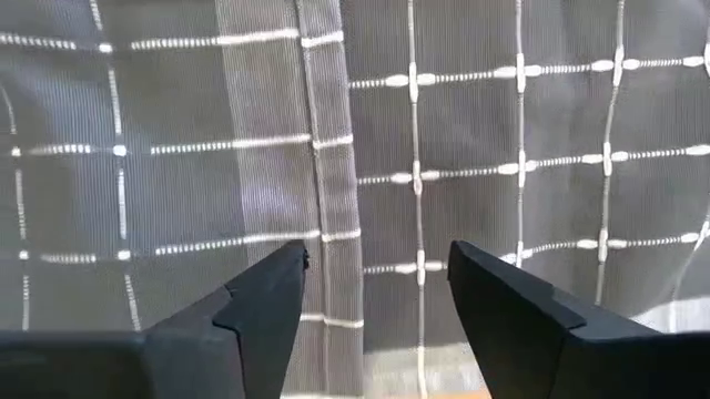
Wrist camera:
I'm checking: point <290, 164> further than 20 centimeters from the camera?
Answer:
No
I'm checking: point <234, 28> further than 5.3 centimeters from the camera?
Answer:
Yes
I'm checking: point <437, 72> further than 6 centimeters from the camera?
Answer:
Yes
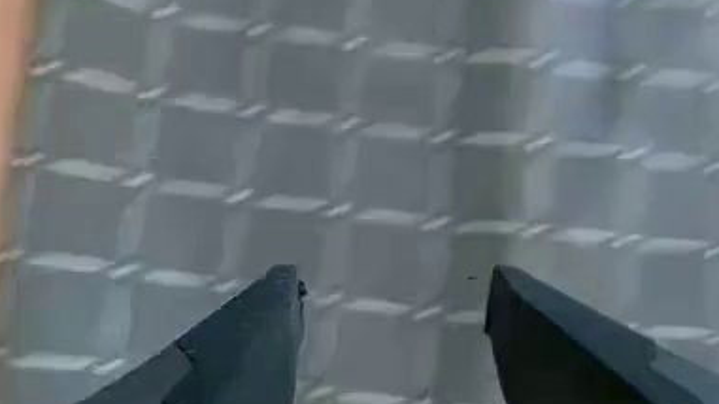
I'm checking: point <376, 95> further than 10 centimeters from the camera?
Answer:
Yes
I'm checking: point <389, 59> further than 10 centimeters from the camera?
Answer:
Yes
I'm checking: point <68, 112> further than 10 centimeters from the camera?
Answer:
Yes
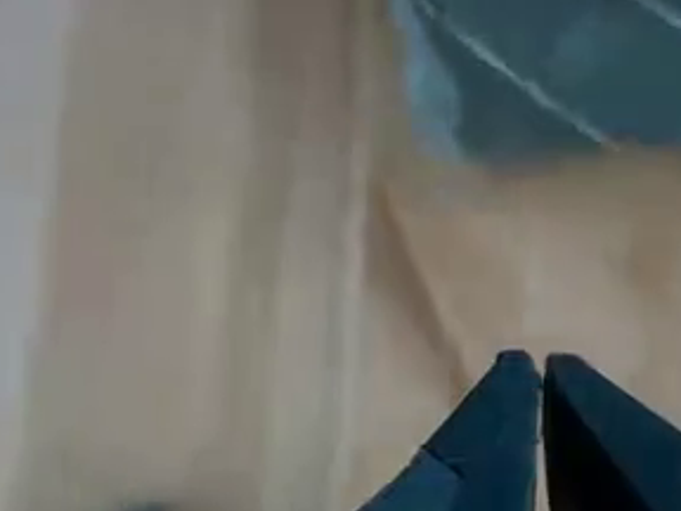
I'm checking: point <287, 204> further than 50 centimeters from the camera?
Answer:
No
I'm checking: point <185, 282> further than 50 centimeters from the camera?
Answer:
No
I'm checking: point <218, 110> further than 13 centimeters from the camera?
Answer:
Yes
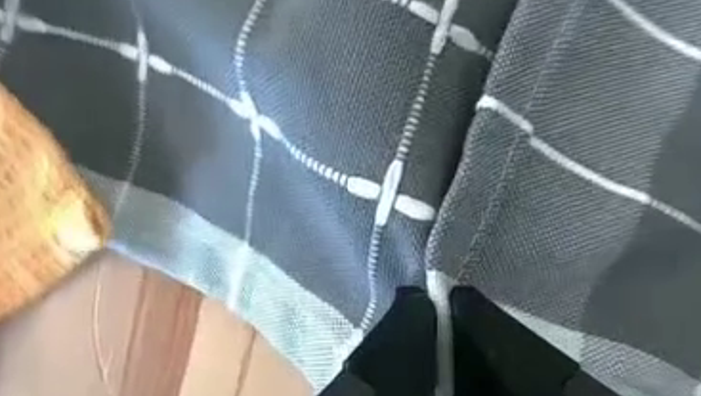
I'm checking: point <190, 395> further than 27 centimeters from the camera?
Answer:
No
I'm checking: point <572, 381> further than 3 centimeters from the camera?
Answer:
Yes
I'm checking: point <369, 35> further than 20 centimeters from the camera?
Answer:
No
